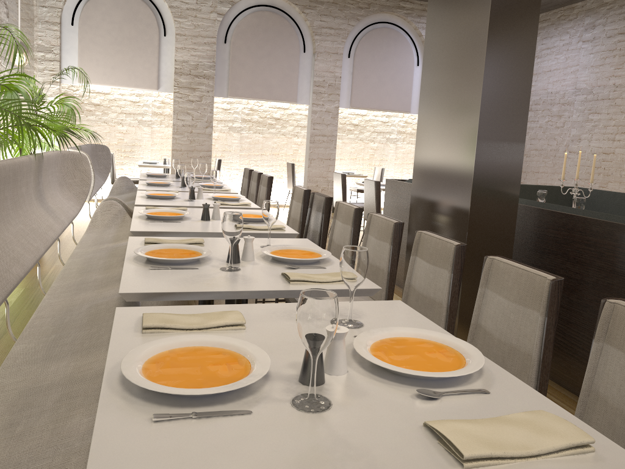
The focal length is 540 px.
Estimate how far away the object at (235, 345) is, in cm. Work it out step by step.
Edges: (120, 364), (270, 364)
Actual size ≈ 33.0 cm
Apparent size = 270 − 120 = 150 px
Distance from the camera = focal length × actual size / apparent size = 540 × 33.0 / 150 = 118.8 cm
